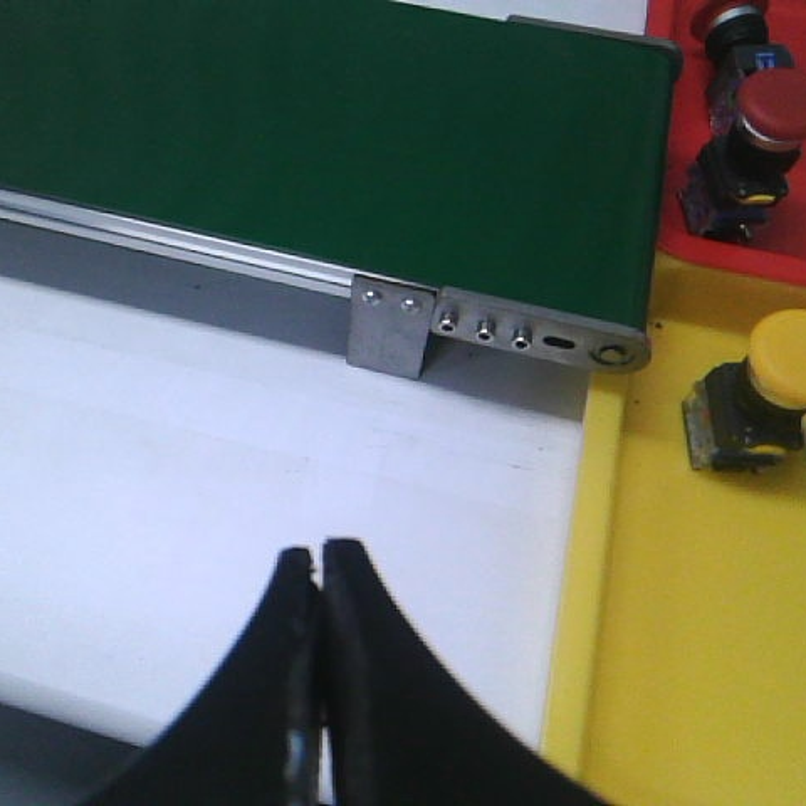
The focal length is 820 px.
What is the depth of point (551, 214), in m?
0.329
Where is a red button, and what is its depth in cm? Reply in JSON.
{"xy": [785, 104], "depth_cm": 34.2}
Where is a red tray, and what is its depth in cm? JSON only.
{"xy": [790, 252], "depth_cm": 39.9}
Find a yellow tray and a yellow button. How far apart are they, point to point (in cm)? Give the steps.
Yellow tray: at (672, 674), depth: about 31.3 cm
Yellow button: at (805, 356), depth: about 28.8 cm
Offset in the image plane: about 12.3 cm
Depth offset = 31.3 - 28.8 = 2.5 cm
Distance = sqrt(offset in the image plane^2 + depth offset^2) = sqrt(12.3^2 + 2.5^2) = 12.6 cm
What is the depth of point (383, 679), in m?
0.078
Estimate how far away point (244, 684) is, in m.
0.079
